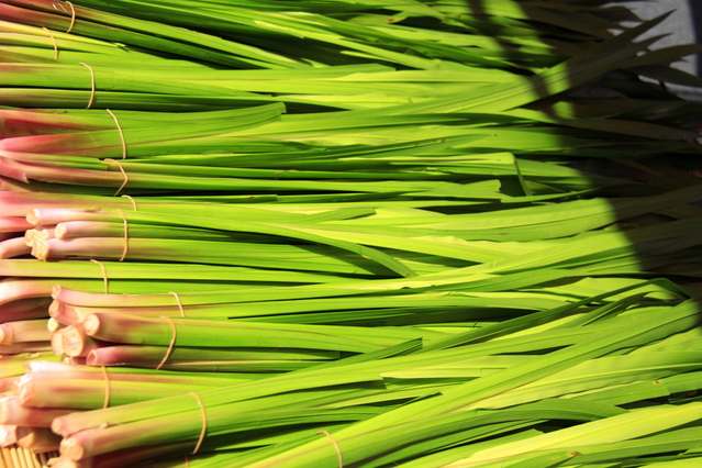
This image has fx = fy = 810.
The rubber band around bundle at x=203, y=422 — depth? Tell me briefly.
Somewhere near 21.9 in.
